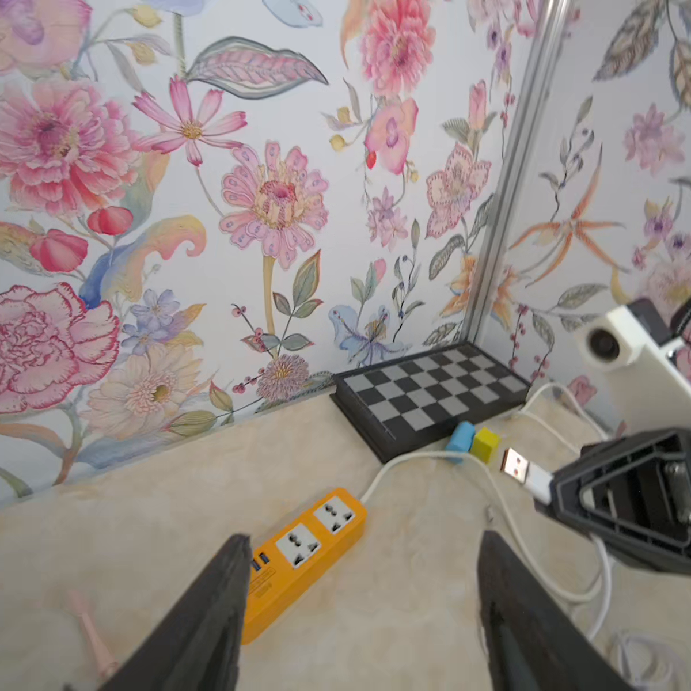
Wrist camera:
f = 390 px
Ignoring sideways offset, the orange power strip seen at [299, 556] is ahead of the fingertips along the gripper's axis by 17.9 centimeters.
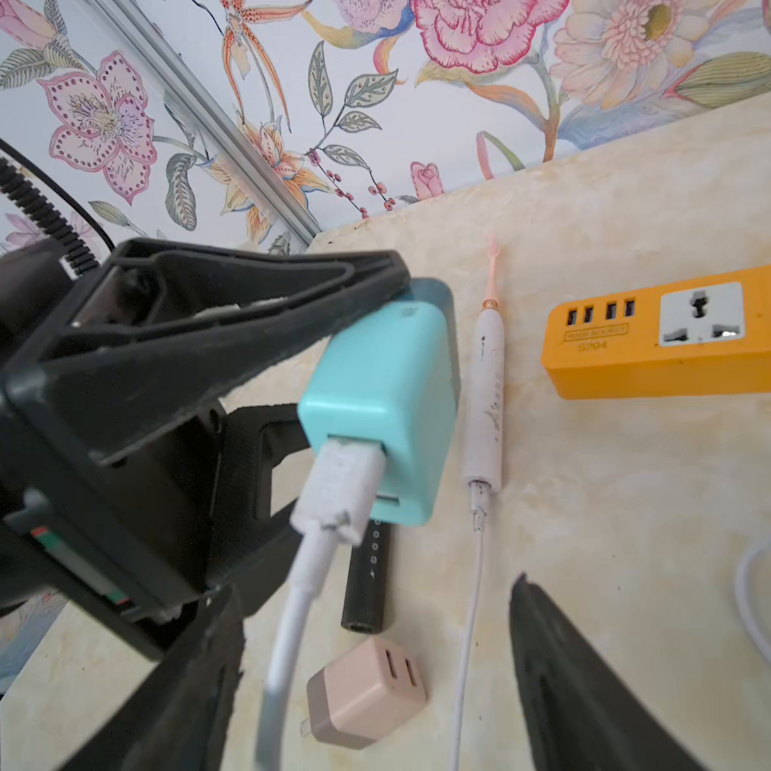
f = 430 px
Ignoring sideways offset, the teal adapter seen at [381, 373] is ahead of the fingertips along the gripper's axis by 1.5 centimeters.
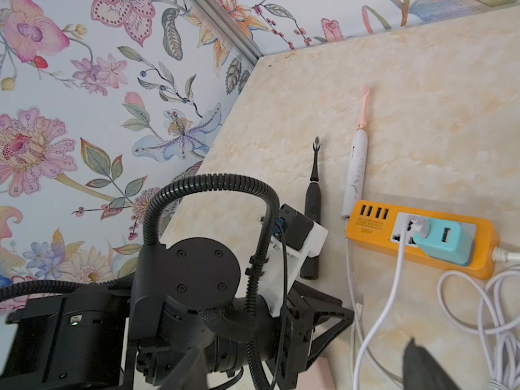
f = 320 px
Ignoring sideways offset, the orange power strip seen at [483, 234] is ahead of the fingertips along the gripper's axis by 19.6 centimeters.
